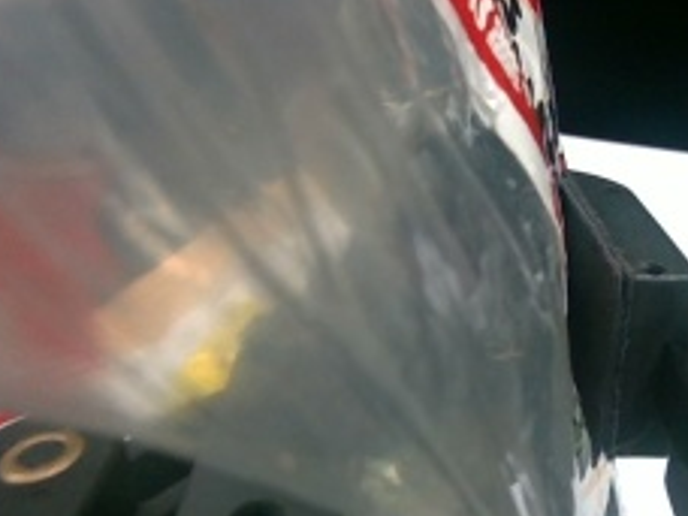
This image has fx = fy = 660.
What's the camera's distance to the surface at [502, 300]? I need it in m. ~0.085 m
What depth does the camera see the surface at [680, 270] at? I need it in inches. ~3.0 in
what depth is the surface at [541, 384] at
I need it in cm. ~8.7 cm
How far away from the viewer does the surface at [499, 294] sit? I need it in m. ~0.085 m
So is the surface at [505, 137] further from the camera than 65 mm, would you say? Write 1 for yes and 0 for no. 1
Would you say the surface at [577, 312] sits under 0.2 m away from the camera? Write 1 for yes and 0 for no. 1
